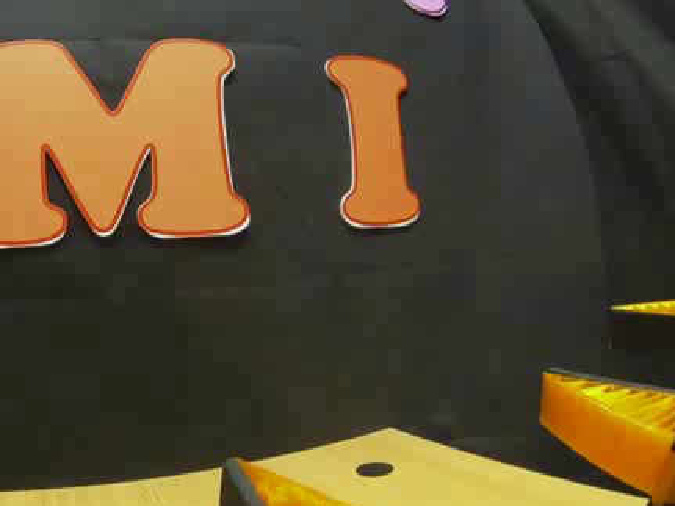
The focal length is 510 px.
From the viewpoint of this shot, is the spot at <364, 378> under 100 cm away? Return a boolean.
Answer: True
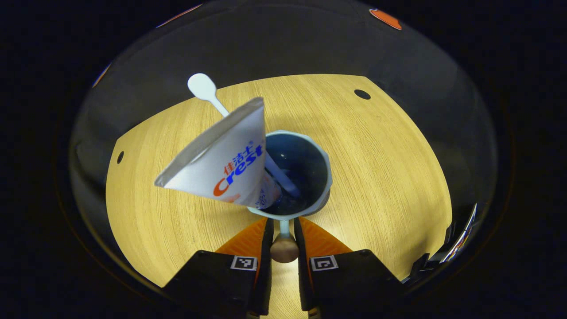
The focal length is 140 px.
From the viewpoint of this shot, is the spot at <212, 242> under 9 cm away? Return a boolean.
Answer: False
